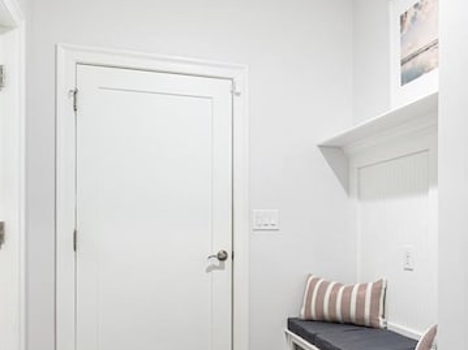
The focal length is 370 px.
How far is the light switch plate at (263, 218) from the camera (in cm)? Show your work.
Opposite edges: (252, 220), (279, 220)
Actual size ≈ 18.0 cm
Size in the image = 279 - 252 = 27 px
Distance = focal length × actual size / size in the image = 370 × 18.0 / 27 = 246.7 cm
